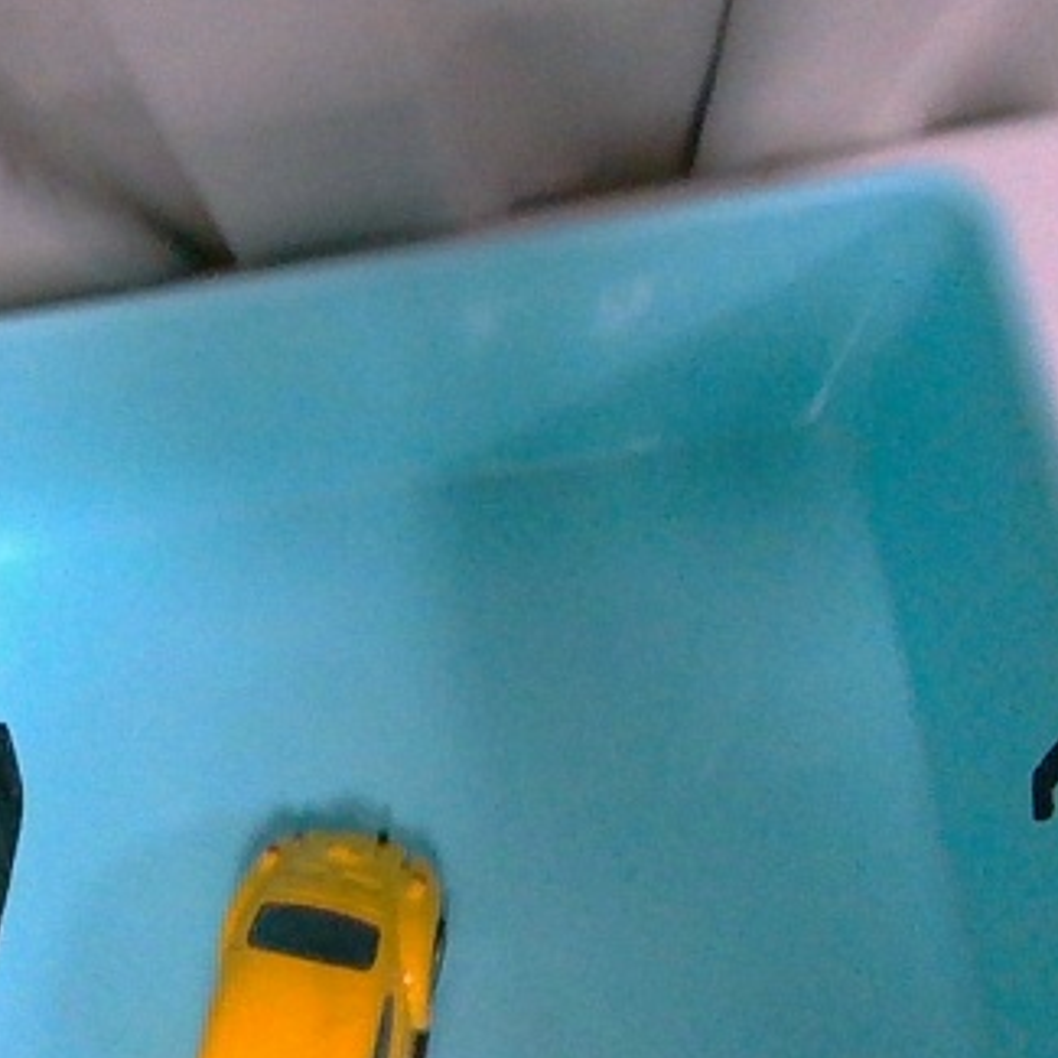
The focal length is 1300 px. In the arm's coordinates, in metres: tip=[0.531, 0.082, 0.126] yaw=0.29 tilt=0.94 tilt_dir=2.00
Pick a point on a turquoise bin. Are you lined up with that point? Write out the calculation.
Turquoise bin: pixel (623, 555)
Where the gripper would land if it went straight down: (585, 915)
Gap right in the image ~ 0.012 m
Gap up in the image ~ 0.081 m
Image right, in the arm's axes = (cos(yaw), sin(yaw)) = (cos(0.29), sin(0.29)) = (0.958, 0.286)
Image up, in the arm's axes = (-sin(yaw), cos(yaw)) = (-0.286, 0.958)
Move = gap right * image right + gap up * image up = 0.012 * (0.958, 0.286) + 0.081 * (-0.286, 0.958) = (-0.012, 0.081) m
New position = tip + move = (0.531, 0.082) + (-0.012, 0.081) = (0.519, 0.163) m
Length of the move = sqrt((-0.012)**2 + 0.081**2) = 0.082 m
Lined up (within 0.02 m)? 0.082 >= 0.02, so no
